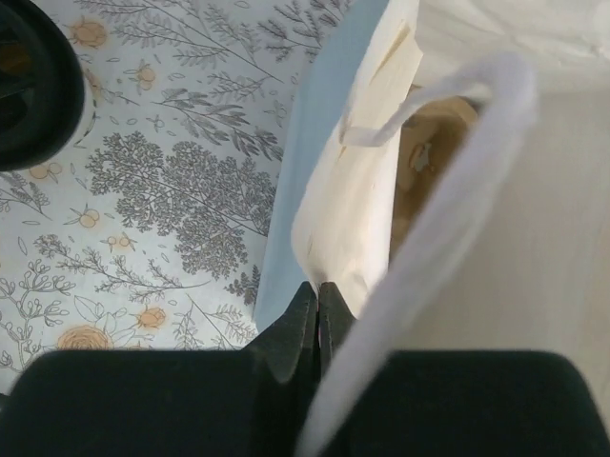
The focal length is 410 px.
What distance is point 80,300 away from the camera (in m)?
0.329

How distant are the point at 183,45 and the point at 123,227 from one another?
0.489 ft

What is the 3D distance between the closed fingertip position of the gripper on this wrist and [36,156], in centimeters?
16.2

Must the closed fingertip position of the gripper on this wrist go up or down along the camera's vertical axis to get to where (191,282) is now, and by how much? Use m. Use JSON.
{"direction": "down", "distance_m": 0.025}

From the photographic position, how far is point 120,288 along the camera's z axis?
33.6 cm

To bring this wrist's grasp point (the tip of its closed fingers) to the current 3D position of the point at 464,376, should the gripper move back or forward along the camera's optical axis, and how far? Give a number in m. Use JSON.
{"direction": "back", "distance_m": 0.117}

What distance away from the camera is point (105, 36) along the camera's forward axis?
307 millimetres

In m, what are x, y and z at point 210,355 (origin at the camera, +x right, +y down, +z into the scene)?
(-0.008, 0.010, 0.034)

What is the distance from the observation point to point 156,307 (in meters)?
0.346

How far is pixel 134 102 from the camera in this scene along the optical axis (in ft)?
1.045

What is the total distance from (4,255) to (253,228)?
184 mm

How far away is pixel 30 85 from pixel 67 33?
13.4 cm

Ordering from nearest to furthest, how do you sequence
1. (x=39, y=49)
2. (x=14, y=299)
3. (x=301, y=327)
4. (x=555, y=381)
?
(x=555, y=381), (x=301, y=327), (x=39, y=49), (x=14, y=299)

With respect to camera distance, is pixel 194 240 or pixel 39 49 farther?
pixel 194 240

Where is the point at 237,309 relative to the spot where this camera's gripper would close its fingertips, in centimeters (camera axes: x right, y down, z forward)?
(-6.5, 5.2, 21.6)

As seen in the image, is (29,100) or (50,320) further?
(50,320)

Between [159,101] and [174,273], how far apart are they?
5.43 inches

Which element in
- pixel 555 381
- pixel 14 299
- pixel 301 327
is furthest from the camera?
pixel 14 299

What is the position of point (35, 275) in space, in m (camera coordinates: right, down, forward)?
(-0.203, 0.036, 0.318)

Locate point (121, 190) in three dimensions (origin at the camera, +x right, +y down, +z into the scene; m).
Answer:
(-0.142, -0.029, 0.325)

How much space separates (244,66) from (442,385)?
342 mm

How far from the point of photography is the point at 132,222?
33.1 cm

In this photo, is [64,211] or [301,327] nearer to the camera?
[301,327]

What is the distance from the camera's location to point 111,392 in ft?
0.107

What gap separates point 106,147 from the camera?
1.043 ft

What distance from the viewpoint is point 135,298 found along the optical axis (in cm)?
34.0

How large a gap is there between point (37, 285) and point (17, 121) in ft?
0.551
